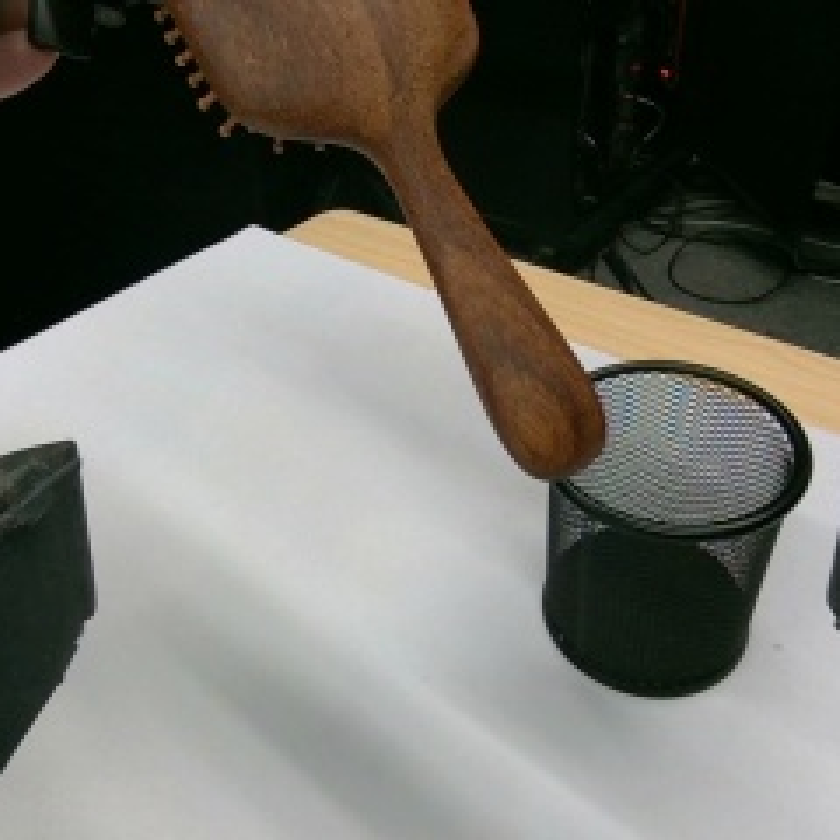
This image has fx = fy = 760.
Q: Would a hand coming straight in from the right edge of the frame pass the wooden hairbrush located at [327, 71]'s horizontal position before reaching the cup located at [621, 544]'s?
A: no
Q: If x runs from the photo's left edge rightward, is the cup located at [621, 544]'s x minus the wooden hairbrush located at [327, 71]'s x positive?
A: yes
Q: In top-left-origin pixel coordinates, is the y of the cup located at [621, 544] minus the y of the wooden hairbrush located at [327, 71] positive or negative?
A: positive
